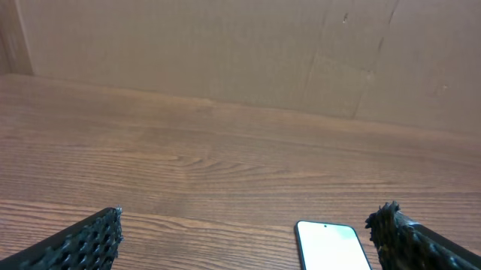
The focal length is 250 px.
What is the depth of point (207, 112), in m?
0.55
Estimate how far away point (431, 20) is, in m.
0.53
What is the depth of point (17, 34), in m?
0.56
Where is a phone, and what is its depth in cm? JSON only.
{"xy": [331, 251], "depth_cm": 28.2}
